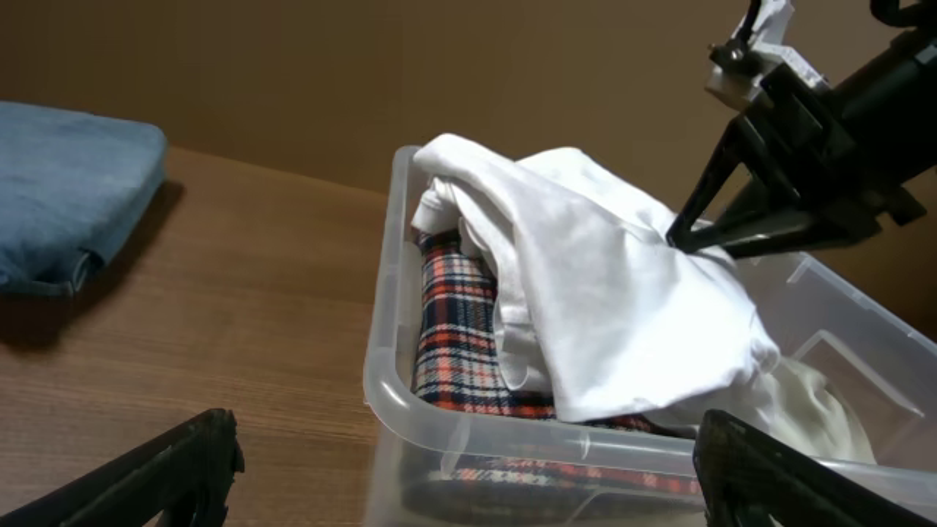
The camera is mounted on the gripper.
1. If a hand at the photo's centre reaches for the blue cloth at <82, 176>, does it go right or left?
left
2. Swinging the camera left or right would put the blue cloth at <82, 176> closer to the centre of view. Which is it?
left
